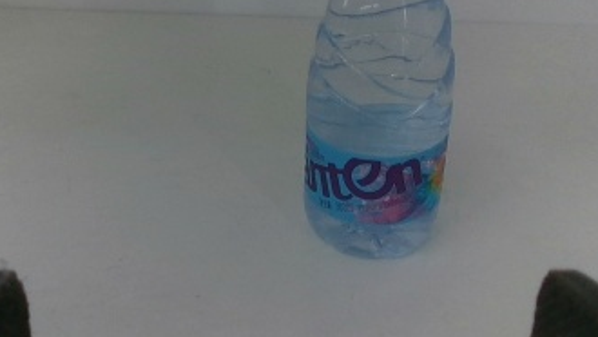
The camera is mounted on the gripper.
Work out how far the point at <299, 93> is from the camera's viewpoint. Measure in cm. -> 53 centimetres.
How far away does the point at <486, 104> sit from the point where this was shot in cm? -> 53 centimetres.
distance from camera to the point at <196, 145> in cm? -> 47 centimetres.
Can you tell how far the point at <192, 261> is from the camera in cm? -> 38 centimetres.
Depth ordering question: the point at <100, 91> in front of the point at <216, 292> relative to the camera? Reply YES or NO. -> NO.
